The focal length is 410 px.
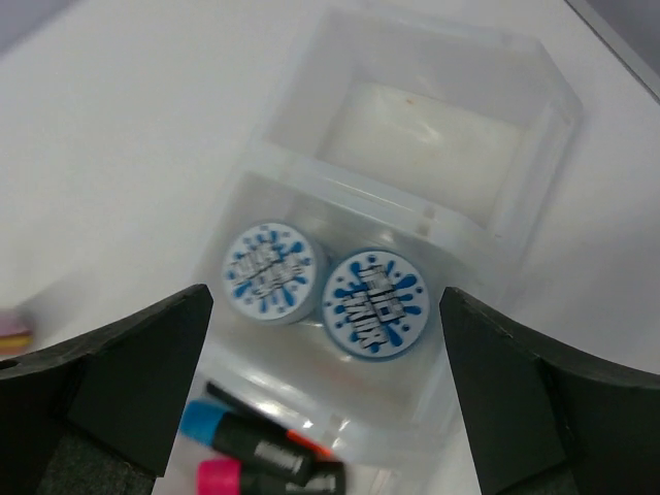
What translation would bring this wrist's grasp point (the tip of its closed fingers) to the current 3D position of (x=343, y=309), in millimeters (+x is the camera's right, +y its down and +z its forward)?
(8, 17, 74)

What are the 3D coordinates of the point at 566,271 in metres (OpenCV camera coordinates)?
(0.152, 0.018, 0.269)

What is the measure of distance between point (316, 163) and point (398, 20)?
0.105 metres

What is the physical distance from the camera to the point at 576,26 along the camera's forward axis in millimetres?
301

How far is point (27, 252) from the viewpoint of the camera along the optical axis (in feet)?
1.236

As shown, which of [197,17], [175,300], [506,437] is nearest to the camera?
[506,437]

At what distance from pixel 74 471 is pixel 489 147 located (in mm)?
296

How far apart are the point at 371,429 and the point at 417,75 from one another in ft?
0.782

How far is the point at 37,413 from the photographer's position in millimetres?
67

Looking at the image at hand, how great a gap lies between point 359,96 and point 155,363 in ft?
0.906

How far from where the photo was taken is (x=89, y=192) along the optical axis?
375mm

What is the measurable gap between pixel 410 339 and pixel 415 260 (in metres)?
0.048

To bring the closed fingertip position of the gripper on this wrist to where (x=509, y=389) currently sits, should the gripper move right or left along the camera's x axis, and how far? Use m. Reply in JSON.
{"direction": "right", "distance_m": 0.044}

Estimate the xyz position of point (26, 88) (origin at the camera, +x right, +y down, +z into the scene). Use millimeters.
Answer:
(-331, -165, 423)

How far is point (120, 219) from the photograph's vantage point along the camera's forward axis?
0.360 metres

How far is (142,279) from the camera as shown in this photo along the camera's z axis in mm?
342

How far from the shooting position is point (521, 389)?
0.275 ft

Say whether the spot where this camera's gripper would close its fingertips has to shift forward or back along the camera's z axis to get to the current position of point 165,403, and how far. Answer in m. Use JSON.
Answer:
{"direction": "back", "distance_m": 0.035}

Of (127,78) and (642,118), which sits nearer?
(642,118)

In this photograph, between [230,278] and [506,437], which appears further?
[230,278]

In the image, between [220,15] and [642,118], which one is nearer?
[642,118]

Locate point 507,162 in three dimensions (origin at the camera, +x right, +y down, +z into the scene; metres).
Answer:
(0.122, -0.060, 0.292)

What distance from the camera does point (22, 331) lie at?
34.1 cm

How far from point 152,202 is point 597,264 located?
35.2 centimetres

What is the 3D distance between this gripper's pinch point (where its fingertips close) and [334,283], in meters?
0.078

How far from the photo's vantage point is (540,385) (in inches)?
2.98

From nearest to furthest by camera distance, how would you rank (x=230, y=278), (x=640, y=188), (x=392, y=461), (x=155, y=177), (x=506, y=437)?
(x=506, y=437)
(x=392, y=461)
(x=230, y=278)
(x=640, y=188)
(x=155, y=177)
